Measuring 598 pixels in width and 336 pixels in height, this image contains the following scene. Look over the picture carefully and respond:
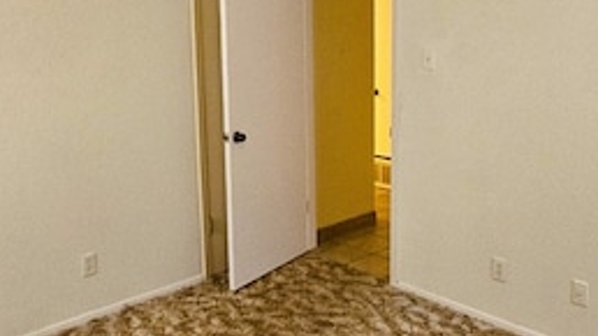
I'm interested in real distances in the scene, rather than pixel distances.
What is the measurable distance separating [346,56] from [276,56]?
1.00m

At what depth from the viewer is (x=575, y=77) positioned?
2.71 meters

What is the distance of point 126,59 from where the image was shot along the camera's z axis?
3.28 metres

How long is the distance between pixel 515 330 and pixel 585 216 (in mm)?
696

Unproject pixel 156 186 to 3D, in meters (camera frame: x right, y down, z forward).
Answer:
(-0.78, 0.09, 3.52)

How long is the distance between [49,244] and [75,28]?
3.47 feet

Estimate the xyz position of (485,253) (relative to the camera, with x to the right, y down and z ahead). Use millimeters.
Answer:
(936, 419, 3199)

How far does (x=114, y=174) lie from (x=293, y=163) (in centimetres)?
114

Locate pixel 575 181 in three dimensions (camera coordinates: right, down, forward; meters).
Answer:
(1.22, 0.05, 2.78)

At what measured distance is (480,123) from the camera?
10.2ft

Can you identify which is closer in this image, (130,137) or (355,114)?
(130,137)

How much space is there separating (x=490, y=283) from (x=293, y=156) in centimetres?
143

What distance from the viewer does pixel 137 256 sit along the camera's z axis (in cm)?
350

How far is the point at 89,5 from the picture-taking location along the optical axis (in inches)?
122

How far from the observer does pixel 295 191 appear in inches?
160

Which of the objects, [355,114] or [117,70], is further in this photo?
[355,114]

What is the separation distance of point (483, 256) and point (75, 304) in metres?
2.08

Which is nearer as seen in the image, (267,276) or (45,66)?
(45,66)

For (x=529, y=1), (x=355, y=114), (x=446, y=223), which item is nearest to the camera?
(x=529, y=1)

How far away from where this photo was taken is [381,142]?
6630mm

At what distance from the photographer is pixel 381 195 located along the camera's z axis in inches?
232

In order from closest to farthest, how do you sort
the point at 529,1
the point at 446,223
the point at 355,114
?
the point at 529,1
the point at 446,223
the point at 355,114

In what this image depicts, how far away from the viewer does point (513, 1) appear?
287cm
